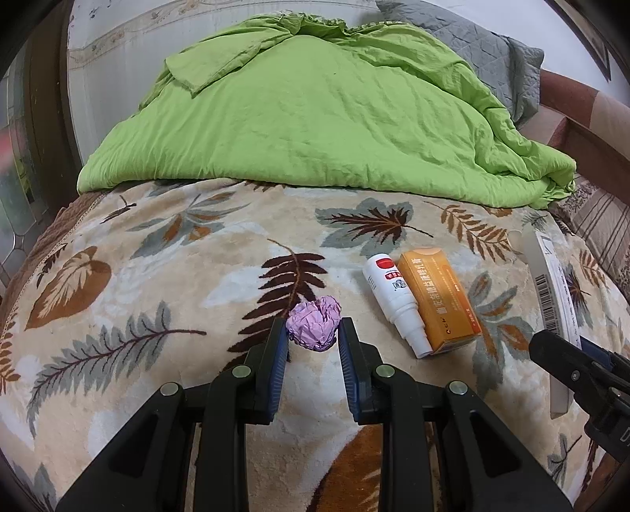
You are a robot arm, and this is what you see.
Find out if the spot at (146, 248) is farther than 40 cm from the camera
No.
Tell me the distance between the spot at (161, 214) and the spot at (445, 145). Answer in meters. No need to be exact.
~0.56 m.
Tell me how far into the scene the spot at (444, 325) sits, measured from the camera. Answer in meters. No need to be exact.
~0.17 m.
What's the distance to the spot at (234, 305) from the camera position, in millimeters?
~195 mm.
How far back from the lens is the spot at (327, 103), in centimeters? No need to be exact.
~38 cm.
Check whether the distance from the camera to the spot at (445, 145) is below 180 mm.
No.
